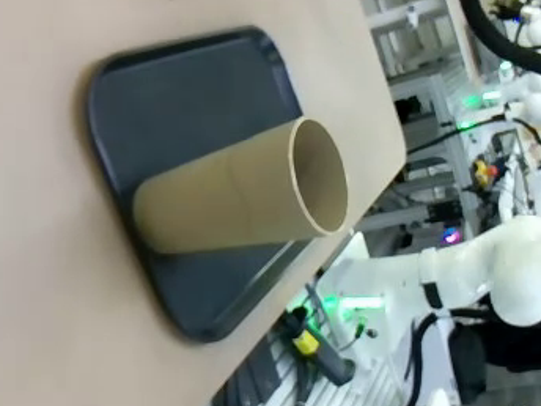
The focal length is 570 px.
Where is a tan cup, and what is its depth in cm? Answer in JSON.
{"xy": [244, 192], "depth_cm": 36.9}
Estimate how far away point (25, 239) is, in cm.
33.4
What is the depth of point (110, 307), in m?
0.396
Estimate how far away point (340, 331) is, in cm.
99.8
